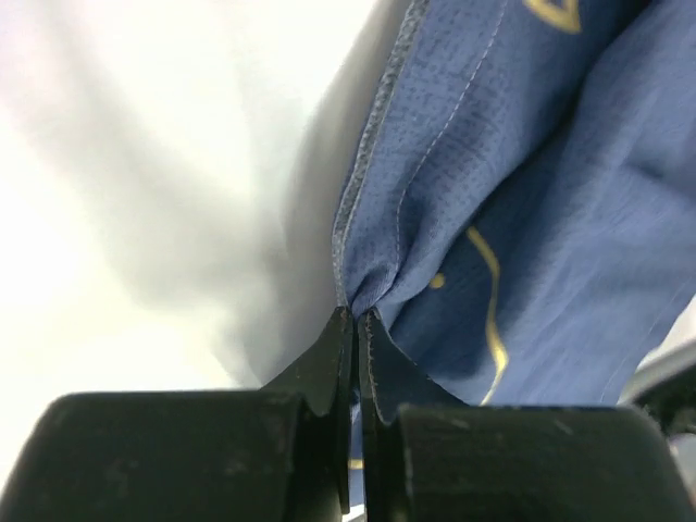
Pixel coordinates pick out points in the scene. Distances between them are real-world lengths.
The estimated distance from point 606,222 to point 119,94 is twenty centimetres.
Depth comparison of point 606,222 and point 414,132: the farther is point 606,222.
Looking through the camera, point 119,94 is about ten centimetres away.
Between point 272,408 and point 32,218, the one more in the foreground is point 272,408.
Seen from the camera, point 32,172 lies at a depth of ten centimetres.
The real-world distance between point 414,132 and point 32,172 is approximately ten centimetres.
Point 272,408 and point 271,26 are eleven centimetres apart.
